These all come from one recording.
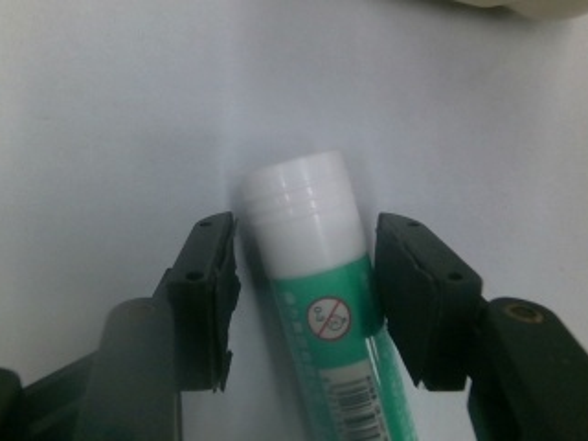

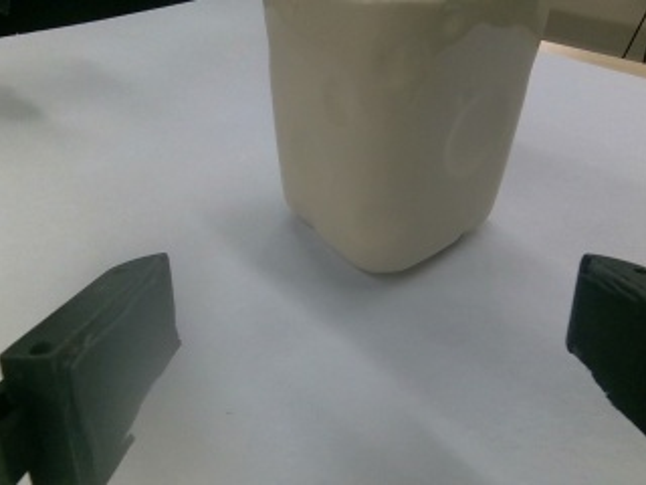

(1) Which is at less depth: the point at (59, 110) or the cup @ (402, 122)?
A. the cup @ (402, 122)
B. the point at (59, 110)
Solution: A.
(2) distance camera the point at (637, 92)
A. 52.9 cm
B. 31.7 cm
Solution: B.
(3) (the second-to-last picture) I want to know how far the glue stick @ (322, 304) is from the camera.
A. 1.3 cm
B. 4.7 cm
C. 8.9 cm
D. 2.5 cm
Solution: C.
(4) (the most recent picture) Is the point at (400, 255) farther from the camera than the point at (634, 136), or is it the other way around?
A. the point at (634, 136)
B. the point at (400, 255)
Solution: A.
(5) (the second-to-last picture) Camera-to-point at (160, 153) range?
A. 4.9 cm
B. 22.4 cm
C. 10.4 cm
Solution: C.
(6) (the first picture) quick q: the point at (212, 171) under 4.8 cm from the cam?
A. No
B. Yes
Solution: A.
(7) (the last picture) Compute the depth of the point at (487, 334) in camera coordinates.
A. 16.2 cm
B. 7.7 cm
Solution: A.
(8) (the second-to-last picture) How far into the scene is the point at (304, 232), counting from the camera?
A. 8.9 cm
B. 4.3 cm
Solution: A.
